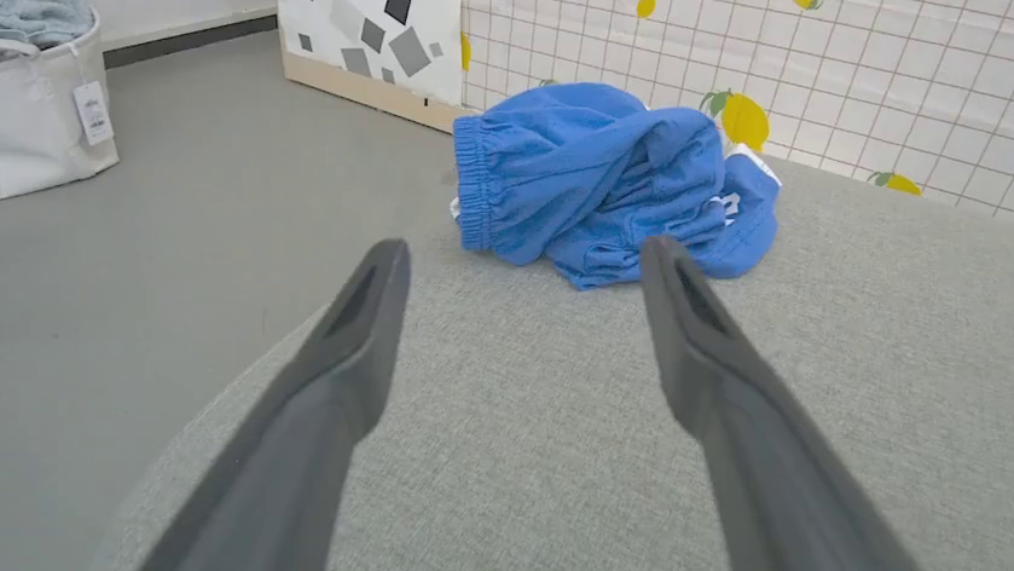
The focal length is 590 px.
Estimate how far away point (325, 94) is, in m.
1.520
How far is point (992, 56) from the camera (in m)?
0.770
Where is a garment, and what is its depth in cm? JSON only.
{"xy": [596, 173], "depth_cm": 30.7}
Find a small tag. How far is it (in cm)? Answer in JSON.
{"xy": [86, 94], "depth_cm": 105.4}
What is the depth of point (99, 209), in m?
1.041
